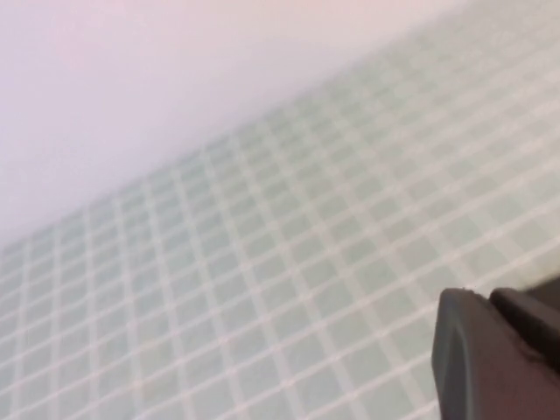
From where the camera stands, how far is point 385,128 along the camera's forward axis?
2.299ft

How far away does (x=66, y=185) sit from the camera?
77.6 cm

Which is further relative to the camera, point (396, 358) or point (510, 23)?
point (510, 23)

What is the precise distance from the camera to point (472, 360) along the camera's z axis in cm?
8.3

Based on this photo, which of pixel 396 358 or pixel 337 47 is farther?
pixel 337 47

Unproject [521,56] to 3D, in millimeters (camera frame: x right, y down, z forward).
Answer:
(319, -210, 694)

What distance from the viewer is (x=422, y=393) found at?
0.445m

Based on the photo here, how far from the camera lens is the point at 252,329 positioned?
554 millimetres

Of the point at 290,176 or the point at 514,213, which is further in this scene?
the point at 290,176

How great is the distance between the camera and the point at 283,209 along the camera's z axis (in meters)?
0.666

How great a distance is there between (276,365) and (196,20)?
44.9cm

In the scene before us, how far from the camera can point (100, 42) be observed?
26.40 inches

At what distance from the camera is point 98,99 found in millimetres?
716

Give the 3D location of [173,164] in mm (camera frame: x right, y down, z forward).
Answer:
(-160, -84, 825)

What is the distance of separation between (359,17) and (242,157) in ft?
0.851

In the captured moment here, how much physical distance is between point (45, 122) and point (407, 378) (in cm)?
56.1

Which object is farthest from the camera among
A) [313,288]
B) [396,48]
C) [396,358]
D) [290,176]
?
[396,48]

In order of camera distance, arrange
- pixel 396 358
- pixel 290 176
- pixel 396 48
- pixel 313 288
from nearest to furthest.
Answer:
pixel 396 358
pixel 313 288
pixel 290 176
pixel 396 48

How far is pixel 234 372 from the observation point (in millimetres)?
524

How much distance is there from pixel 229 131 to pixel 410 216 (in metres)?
0.345

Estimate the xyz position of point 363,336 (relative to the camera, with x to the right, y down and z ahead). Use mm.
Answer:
(82, 113, 502)

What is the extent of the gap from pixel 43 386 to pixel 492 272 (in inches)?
19.50

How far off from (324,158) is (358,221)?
0.441 ft
